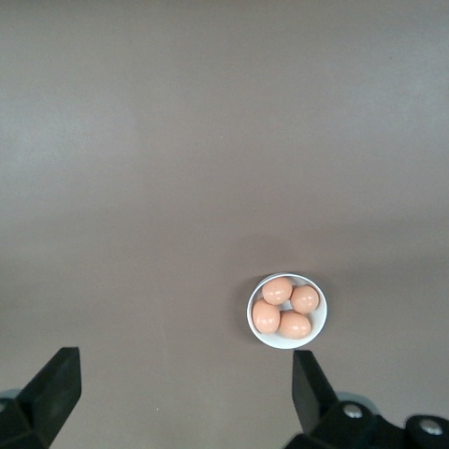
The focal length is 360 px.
If a gripper carried one of them right in front of its camera, which would leave more of the scene visible, the bowl @ 274,340 or the small smooth orange-brown egg @ 306,298?
Answer:
the small smooth orange-brown egg
If the small smooth orange-brown egg @ 306,298 gets towed away from the middle of the image, which side goes first, left or right?
Answer:
right
Would it be a mistake to say the bowl @ 274,340 is smaller than the small smooth orange-brown egg @ 306,298?
Answer:
yes
To tow the small smooth orange-brown egg @ 306,298 toward the nearer side edge of the picture, do you pull it left?
Answer:
no
